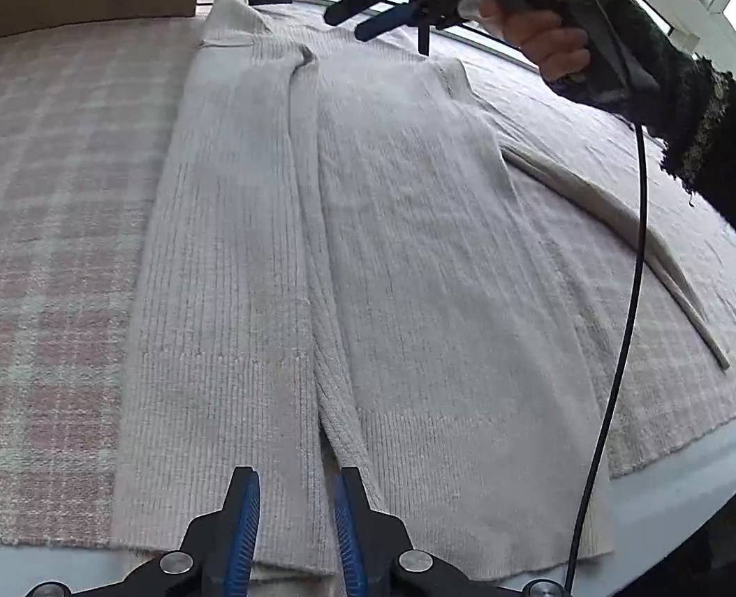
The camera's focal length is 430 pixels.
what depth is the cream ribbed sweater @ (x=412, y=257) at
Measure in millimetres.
approx. 250 mm

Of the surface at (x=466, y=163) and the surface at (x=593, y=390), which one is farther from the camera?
the surface at (x=466, y=163)

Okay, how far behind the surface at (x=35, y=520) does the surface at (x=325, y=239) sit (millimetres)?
approx. 124 mm

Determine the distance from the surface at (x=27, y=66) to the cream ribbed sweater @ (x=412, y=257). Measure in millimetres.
approx. 455 mm

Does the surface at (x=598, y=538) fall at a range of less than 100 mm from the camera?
no

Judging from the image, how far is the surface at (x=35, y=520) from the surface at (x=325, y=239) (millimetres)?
approx. 195 mm

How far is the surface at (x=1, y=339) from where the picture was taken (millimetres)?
approx. 142 mm

